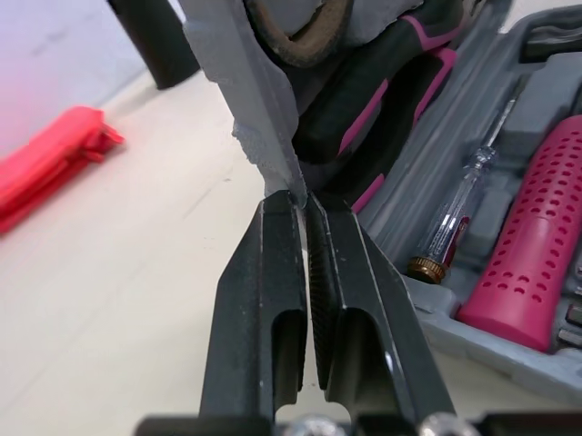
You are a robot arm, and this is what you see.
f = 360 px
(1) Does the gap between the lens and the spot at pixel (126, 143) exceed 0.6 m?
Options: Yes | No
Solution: No
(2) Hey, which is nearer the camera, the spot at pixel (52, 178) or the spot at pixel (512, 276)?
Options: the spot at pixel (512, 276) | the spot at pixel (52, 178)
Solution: the spot at pixel (512, 276)
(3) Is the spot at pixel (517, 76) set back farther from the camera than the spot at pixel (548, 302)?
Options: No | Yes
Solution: Yes
